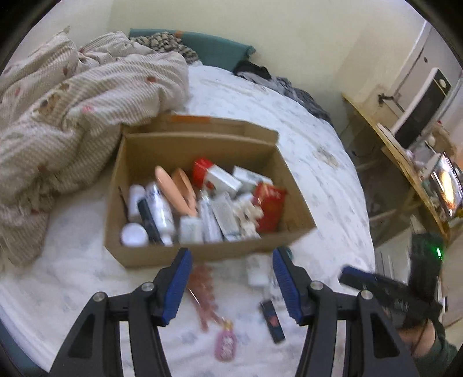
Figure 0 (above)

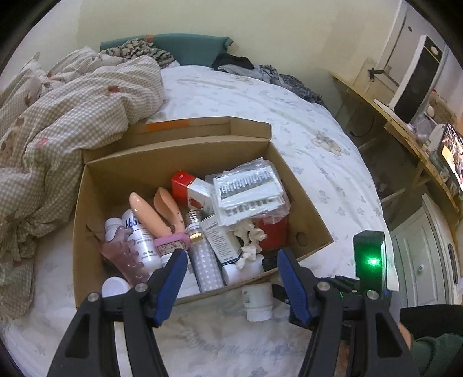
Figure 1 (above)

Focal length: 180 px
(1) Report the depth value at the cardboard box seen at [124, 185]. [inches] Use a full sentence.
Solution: Measured from the camera, the cardboard box seen at [124, 185] is 9.0 inches away.
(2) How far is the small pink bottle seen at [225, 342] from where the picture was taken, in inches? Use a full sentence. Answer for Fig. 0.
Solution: Measured from the camera, the small pink bottle seen at [225, 342] is 7.8 inches away.
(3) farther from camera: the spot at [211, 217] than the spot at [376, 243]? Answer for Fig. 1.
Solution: yes
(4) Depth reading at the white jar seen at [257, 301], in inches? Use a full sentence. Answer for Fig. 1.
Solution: Relative to the camera, the white jar seen at [257, 301] sits at a depth of 7.8 inches.
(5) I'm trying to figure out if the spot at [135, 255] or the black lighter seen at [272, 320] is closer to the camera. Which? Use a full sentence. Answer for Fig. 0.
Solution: Of the spot at [135, 255] and the black lighter seen at [272, 320], nearest the camera position is the spot at [135, 255].
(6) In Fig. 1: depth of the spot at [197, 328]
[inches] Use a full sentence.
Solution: The camera sees the spot at [197, 328] at a depth of 7.2 inches.
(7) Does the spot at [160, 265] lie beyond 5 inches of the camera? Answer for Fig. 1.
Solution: yes
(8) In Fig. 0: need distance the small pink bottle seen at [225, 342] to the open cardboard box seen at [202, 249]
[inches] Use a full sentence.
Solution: Taking depth into account, the small pink bottle seen at [225, 342] and the open cardboard box seen at [202, 249] are 5.8 inches apart.
